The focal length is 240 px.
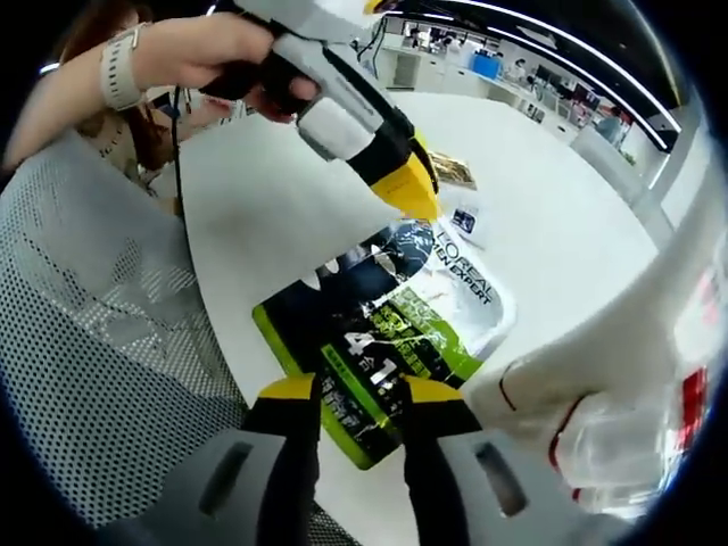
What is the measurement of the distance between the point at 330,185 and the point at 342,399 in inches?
7.02

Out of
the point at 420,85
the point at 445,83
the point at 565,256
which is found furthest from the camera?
the point at 420,85

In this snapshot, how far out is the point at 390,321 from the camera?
0.14 meters

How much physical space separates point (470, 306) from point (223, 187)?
247 millimetres

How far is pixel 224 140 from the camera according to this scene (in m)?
0.27

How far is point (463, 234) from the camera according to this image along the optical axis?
0.19 metres

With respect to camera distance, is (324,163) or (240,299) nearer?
(240,299)

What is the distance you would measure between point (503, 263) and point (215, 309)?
224 mm

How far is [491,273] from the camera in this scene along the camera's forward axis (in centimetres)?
17.2

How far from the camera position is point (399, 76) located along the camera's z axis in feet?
8.67

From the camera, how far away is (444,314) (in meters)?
0.15

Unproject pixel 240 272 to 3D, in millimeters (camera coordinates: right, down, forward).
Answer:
(-84, -1, 152)

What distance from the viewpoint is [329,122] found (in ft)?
0.28

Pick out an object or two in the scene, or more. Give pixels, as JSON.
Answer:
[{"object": "mesh chair", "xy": [91, 341]}]

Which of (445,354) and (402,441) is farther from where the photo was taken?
(445,354)

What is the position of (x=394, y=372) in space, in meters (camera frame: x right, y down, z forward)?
(0.018, 0.054, 0.123)

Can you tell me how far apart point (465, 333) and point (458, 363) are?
2.1 centimetres

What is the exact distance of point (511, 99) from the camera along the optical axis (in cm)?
207.5
